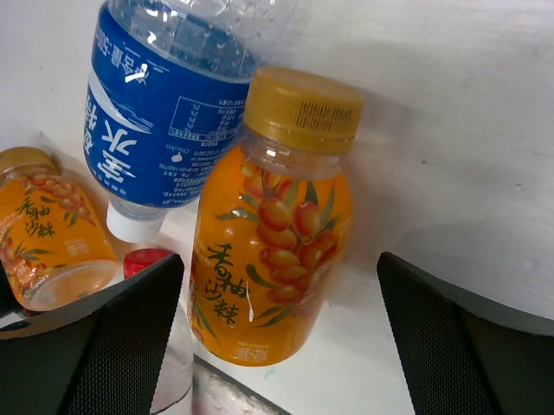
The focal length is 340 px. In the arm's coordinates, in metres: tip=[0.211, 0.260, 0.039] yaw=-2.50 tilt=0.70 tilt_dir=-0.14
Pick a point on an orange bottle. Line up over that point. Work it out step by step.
Orange bottle: at (277, 234)
Spot straight below the gripper: (280, 253)
Error right in the picture: about 0.016 m
Error up in the picture: about 0.025 m
Picture right, in the arm's axes = (cos(yaw), sin(yaw)) = (cos(-2.50), sin(-2.50)) = (-0.801, -0.598)
Picture up, in the arm's axes = (-sin(yaw), cos(yaw)) = (0.598, -0.801)
Move = error right * picture right + error up * picture up = 0.016 * (-0.801, -0.598) + 0.025 * (0.598, -0.801) = (0.002, -0.030) m
New position = tip + move = (0.211, 0.260) + (0.002, -0.030) = (0.213, 0.230) m
Distance to move = sqrt(0.002^2 + (-0.030)^2) = 0.030 m
Already lined up (within 0.02 m)? 0.030 >= 0.02, so no
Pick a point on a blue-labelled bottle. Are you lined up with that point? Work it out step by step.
Blue-labelled bottle: at (169, 121)
Spot straight below the gripper: (280, 253)
Error right in the picture: about -0.032 m
Error up in the picture: about 0.058 m
Picture right, in the arm's axes = (cos(yaw), sin(yaw)) = (cos(-2.50), sin(-2.50)) = (-0.801, -0.598)
Picture up, in the arm's axes = (-sin(yaw), cos(yaw)) = (0.598, -0.801)
Move = error right * picture right + error up * picture up = -0.032 * (-0.801, -0.598) + 0.058 * (0.598, -0.801) = (0.060, -0.027) m
New position = tip + move = (0.211, 0.260) + (0.060, -0.027) = (0.271, 0.233) m
Distance to move = sqrt(0.060^2 + (-0.027)^2) = 0.066 m
Lined up (within 0.02 m)? 0.066 >= 0.02, so no
